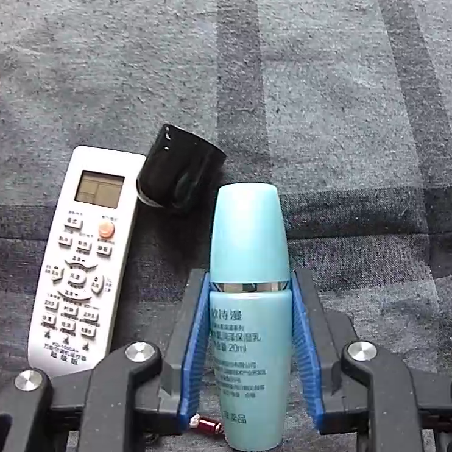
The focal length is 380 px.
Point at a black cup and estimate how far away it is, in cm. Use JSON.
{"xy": [180, 176], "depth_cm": 17.6}
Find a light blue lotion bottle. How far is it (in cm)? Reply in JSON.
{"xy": [250, 310], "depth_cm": 10.0}
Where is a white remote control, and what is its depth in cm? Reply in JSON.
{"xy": [81, 261], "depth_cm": 17.7}
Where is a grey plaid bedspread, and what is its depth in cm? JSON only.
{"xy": [380, 66], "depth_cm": 22.5}
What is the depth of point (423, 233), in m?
0.193
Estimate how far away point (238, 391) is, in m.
0.096
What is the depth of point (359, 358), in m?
0.077
